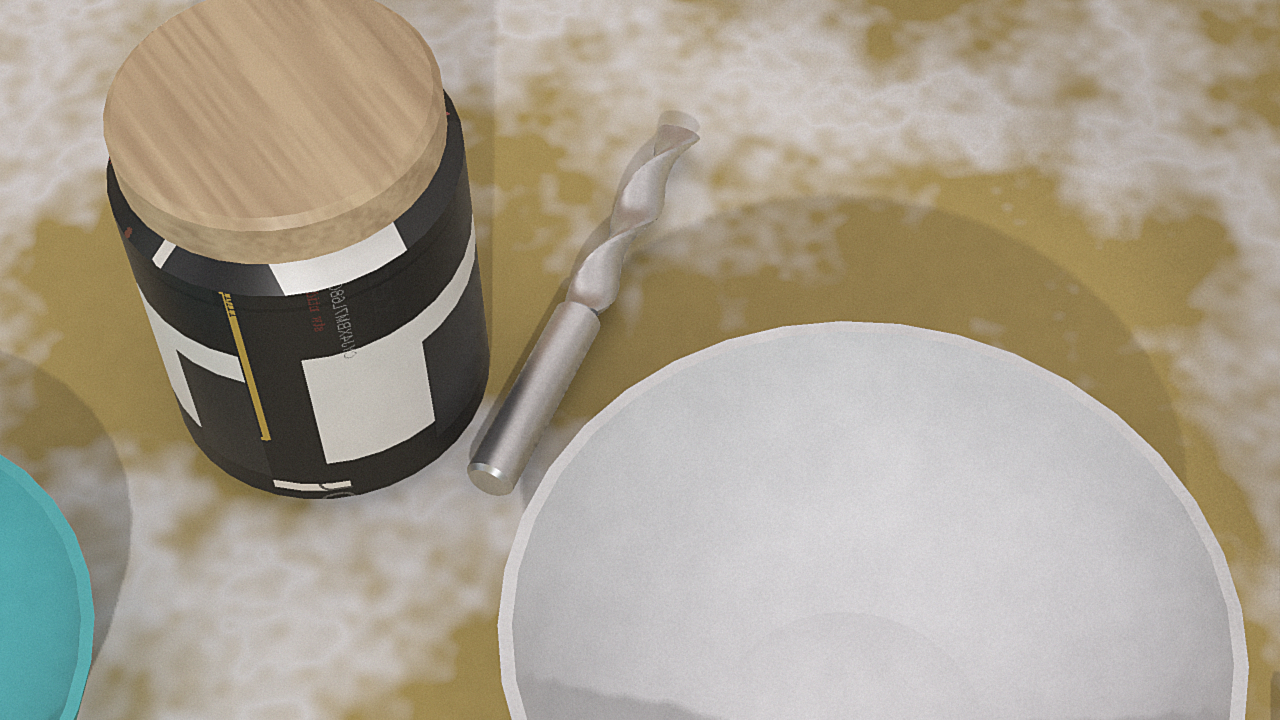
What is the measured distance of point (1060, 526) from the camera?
469 mm

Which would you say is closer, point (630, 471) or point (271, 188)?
point (271, 188)

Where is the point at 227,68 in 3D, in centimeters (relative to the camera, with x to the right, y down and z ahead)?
(-9.2, -6.5, 45.0)

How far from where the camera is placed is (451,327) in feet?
1.577

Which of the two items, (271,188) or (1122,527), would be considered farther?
(1122,527)

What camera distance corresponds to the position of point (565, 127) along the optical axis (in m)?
0.585

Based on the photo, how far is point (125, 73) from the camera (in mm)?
449

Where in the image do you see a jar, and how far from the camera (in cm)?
(301, 239), 42.8 cm

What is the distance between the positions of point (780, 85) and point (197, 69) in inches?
7.95

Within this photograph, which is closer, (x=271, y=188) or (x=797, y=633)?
(x=271, y=188)

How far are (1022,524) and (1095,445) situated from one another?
0.098 feet

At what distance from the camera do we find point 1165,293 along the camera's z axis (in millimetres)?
546

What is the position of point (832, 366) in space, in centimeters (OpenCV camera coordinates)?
(4.5, 0.2, 47.3)

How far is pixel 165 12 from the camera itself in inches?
24.22

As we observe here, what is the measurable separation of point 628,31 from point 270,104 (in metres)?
0.187

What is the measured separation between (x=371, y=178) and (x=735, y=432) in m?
0.109

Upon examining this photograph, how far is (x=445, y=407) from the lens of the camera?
0.498 metres

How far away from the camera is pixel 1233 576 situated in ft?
1.621
